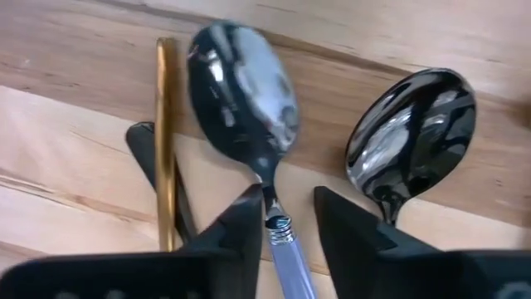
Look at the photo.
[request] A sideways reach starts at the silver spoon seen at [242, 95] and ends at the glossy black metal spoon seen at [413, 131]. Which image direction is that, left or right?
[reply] right
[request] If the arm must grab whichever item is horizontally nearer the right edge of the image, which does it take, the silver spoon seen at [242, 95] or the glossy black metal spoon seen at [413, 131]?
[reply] the glossy black metal spoon
